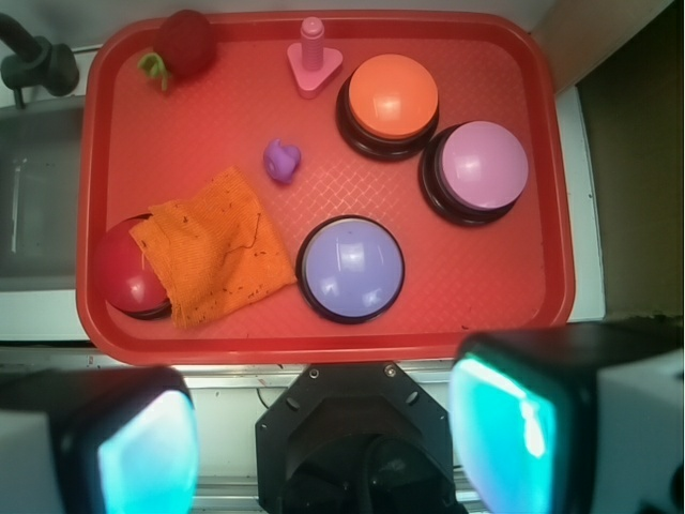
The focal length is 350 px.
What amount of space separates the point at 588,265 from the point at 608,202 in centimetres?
6.1

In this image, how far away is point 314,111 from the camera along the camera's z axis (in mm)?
329

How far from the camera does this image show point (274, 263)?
0.305m

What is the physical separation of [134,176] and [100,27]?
166 millimetres

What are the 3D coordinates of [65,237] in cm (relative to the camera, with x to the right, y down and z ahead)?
(-25.1, -2.4, 32.8)

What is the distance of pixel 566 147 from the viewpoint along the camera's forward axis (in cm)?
33.1

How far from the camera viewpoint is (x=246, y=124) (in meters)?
0.328

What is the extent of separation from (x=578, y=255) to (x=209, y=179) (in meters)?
0.354

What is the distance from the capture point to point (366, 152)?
1.039 feet

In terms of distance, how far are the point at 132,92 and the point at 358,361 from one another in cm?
33.4

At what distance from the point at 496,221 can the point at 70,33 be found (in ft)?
1.531

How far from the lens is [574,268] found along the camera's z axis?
0.984ft

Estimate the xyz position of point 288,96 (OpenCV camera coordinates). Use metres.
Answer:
(-0.035, -0.157, 0.331)

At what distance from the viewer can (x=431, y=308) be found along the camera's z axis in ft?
1.021

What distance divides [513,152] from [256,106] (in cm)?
23.2

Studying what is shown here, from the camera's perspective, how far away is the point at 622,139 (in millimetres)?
294

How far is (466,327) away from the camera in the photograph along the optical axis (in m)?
0.308

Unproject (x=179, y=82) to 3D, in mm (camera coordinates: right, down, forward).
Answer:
(-143, -175, 335)
